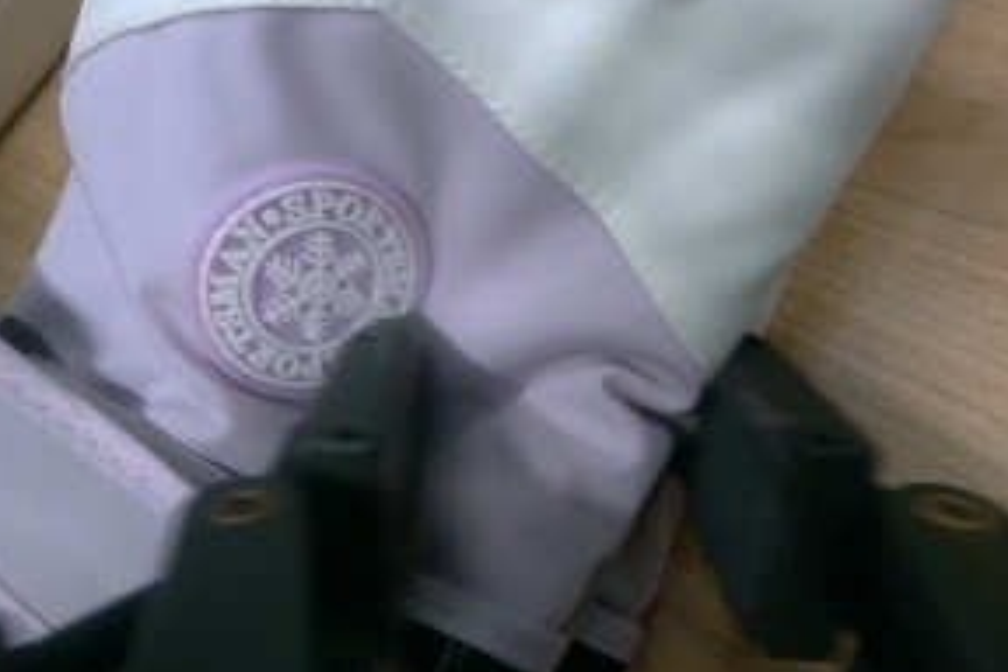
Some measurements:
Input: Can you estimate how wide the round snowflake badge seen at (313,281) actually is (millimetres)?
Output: About 20 millimetres.
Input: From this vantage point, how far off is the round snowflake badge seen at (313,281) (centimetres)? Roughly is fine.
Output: 9 centimetres or so.
